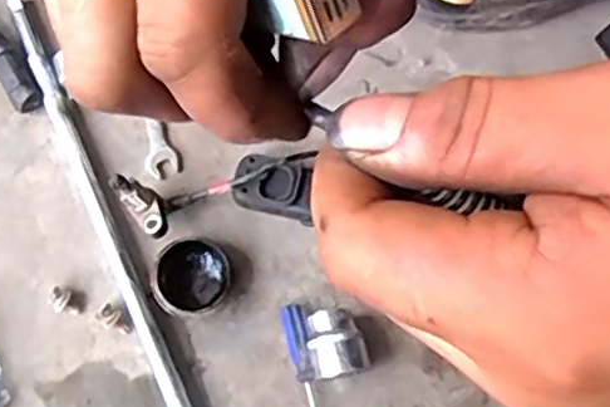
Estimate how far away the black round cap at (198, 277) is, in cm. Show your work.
Opposite edges: (152, 278), (234, 277)
Actual size: about 5.9 cm
Size in the image = sqrt((234 - 152)^2 + (278 - 277)^2) = 82 px
Focal length: about 800 px
Distance from the camera = focal length * actual size / size in the image = 800 * 5.9 / 82 = 57.6 cm
